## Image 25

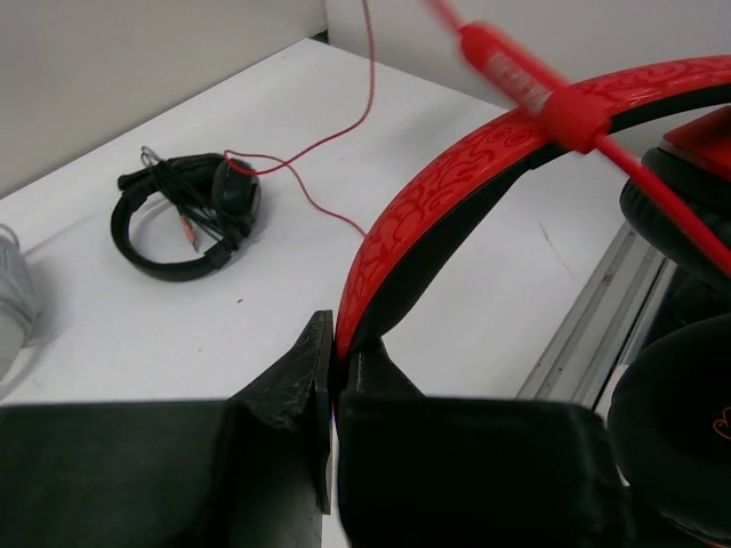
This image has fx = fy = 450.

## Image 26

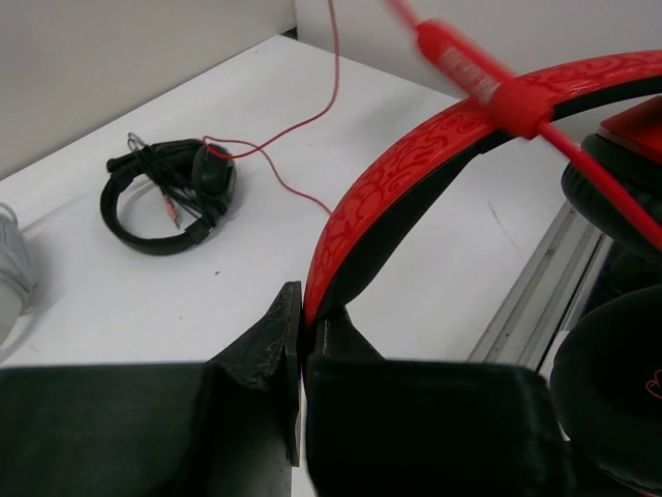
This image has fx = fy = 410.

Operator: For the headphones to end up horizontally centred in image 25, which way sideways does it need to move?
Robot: Right
